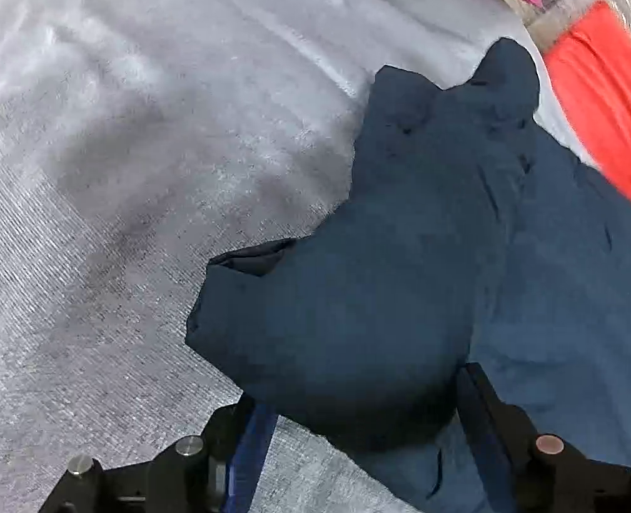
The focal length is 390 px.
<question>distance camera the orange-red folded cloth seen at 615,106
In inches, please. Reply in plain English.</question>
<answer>The orange-red folded cloth seen at 615,106 sits 22.4in from the camera.</answer>
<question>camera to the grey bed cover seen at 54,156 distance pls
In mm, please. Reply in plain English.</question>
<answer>The range from the camera to the grey bed cover seen at 54,156 is 125mm.</answer>
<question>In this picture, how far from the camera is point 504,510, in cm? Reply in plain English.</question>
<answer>Relative to the camera, point 504,510 sits at a depth of 6.1cm.</answer>
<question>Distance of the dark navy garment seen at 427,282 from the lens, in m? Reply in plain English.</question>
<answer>The distance between the lens and the dark navy garment seen at 427,282 is 0.114m.</answer>
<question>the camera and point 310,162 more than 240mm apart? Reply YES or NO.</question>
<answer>NO</answer>
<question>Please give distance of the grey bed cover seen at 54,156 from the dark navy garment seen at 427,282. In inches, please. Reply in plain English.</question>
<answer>The real-world distance between the grey bed cover seen at 54,156 and the dark navy garment seen at 427,282 is approximately 5.9in.</answer>
